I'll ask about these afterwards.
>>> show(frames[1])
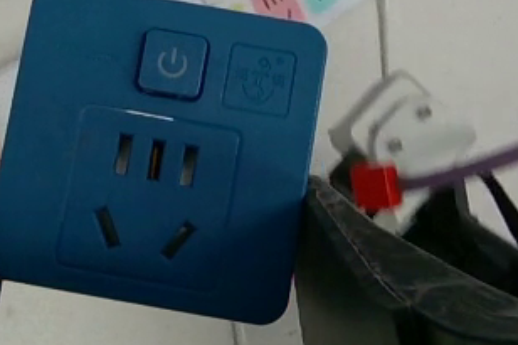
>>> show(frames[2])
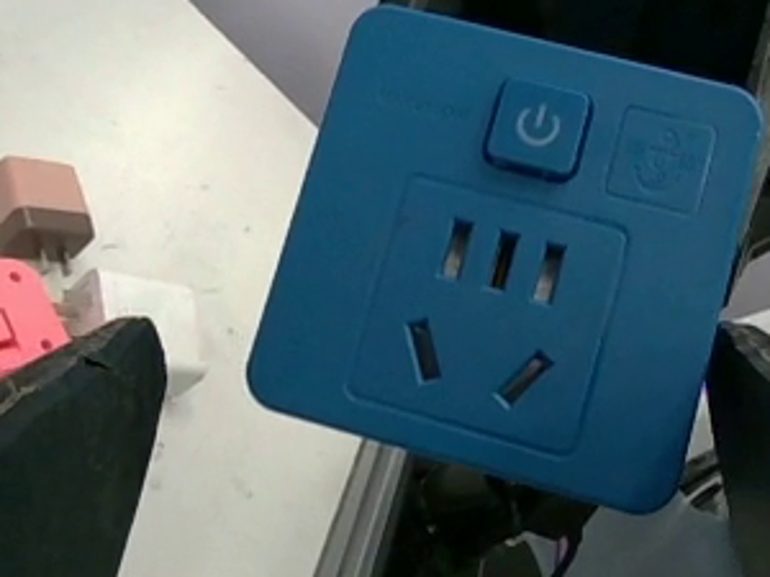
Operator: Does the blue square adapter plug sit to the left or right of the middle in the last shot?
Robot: right
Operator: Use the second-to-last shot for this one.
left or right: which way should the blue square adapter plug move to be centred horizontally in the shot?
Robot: right
